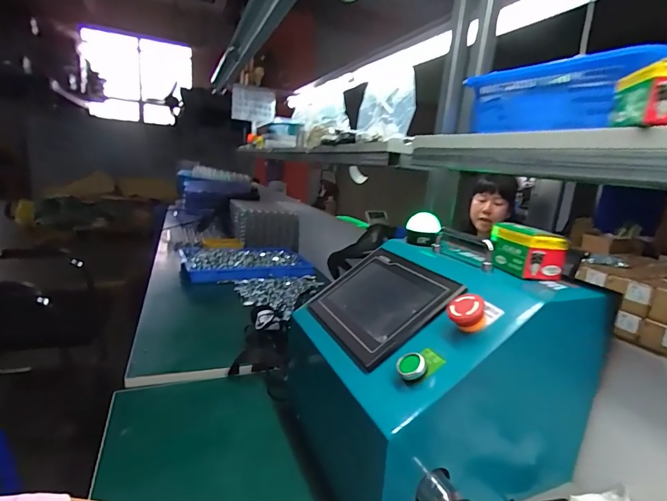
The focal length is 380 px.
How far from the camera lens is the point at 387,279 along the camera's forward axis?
52.9 cm

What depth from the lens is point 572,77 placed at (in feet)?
1.621

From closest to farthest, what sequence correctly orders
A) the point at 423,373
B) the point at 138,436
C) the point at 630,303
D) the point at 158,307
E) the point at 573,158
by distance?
the point at 423,373 → the point at 573,158 → the point at 138,436 → the point at 158,307 → the point at 630,303

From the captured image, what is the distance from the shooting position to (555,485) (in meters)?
0.468

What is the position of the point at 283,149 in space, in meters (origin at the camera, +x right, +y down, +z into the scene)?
(-0.208, -0.419, 1.618)

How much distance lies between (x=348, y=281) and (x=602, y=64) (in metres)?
0.425

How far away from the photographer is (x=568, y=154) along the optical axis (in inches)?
16.09

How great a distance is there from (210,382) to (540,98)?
70.6 centimetres

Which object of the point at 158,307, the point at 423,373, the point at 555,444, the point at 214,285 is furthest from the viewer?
the point at 214,285

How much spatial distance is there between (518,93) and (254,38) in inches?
45.90

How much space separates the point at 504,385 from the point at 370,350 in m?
0.187

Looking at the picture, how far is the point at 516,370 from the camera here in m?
0.457

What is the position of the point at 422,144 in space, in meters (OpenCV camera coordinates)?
(0.151, -0.179, 0.652)

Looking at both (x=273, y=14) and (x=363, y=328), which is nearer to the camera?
(x=363, y=328)

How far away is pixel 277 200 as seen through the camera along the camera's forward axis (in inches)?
86.96

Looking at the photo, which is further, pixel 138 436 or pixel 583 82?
pixel 138 436

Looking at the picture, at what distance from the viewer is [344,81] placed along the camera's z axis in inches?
78.20

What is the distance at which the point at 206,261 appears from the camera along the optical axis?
1.288 meters

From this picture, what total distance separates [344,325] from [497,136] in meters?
0.315

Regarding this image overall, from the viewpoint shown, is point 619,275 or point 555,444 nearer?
point 555,444

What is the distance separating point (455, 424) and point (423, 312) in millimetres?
174

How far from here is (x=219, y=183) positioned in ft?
8.361

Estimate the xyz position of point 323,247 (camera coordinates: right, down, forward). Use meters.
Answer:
(-0.043, -0.010, 1.703)
